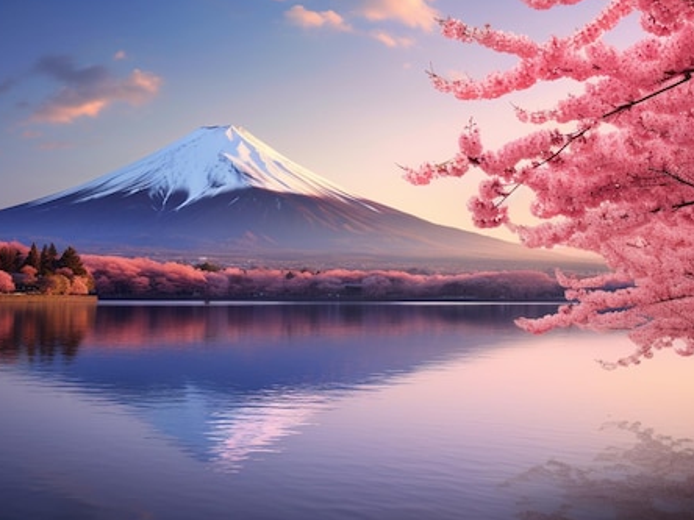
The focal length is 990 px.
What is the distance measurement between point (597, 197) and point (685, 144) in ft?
4.02

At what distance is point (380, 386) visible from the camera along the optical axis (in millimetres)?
29048

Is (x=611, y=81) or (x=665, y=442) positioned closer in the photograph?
(x=611, y=81)

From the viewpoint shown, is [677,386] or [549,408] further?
[677,386]

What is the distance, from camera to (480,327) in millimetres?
73061

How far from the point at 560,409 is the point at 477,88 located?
47.0 feet

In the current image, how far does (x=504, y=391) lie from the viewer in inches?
1102

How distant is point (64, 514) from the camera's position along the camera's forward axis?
459 inches

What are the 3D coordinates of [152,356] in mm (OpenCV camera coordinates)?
(-7983, 3978, 40767)

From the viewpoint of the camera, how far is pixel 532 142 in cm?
1005

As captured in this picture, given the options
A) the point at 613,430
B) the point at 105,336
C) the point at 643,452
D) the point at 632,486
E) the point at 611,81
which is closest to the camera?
the point at 611,81

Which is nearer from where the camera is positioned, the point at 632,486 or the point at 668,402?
the point at 632,486

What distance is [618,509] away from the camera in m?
11.9

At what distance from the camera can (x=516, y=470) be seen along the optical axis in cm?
1486

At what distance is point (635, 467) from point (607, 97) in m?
7.29

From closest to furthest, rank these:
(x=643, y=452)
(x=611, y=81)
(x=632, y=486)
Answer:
(x=611, y=81)
(x=632, y=486)
(x=643, y=452)

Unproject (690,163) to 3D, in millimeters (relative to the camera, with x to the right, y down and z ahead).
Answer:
(3263, -922, 9341)

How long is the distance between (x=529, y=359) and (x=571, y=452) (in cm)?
2462

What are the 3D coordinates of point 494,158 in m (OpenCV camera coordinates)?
(1.58, -1.09, 10.55)

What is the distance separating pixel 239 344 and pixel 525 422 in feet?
99.5

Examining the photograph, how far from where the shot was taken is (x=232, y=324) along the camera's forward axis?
7526 cm

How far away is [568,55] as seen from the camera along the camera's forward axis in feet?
32.5

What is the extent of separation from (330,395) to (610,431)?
9.15 metres
